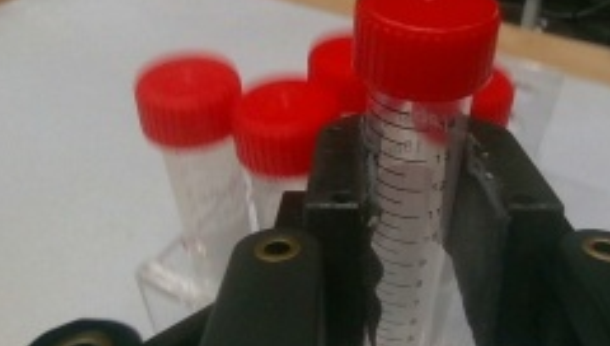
Prompt: Find the depth of the point at (171, 133).
Response: Approx. 10.8 centimetres

Prompt: Is the point at (255, 69) nearer the camera than the point at (329, 3) is? Reply YES or NO.
Response: YES

Prompt: What's the as-the-crow-flies distance from the point at (85, 161) to the point at (501, 240)?
Response: Approx. 26.2 centimetres

Prompt: Depth of the point at (26, 123) from the viewer?
Response: Approx. 32.1 centimetres

Prompt: what depth is the point at (257, 113) at
Response: Approx. 9.9 centimetres

Prompt: Work out how far the point at (501, 240) is from the camera's viewpoint.
Response: Approx. 7.0 centimetres

Prompt: distance camera the point at (85, 161)
Response: Approx. 29.4 centimetres

